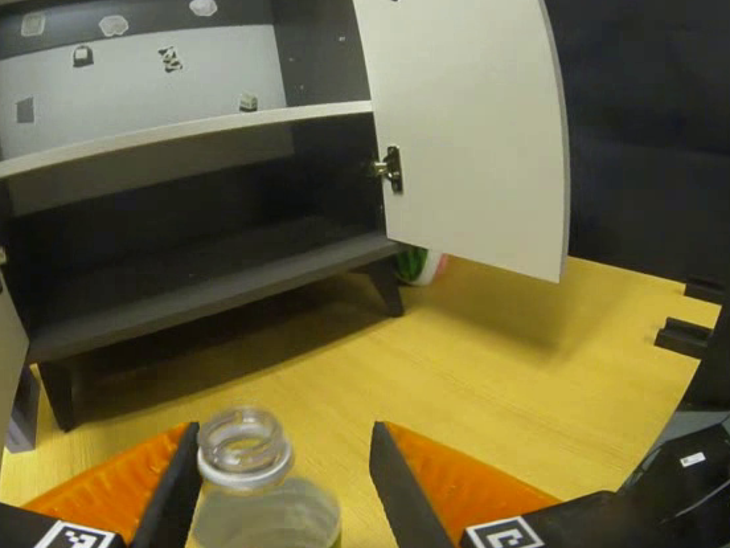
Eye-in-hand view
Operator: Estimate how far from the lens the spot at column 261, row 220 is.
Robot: 67.6 centimeters
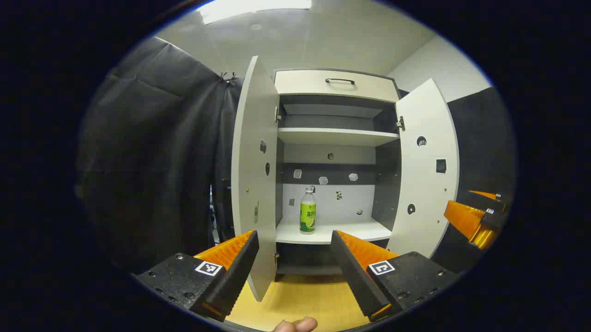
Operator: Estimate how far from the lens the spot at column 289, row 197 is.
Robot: 70.6 centimeters
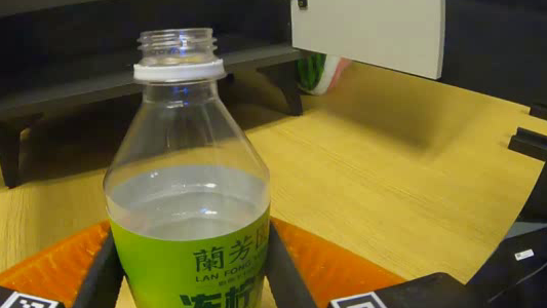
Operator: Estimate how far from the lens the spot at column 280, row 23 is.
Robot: 48.0 centimeters
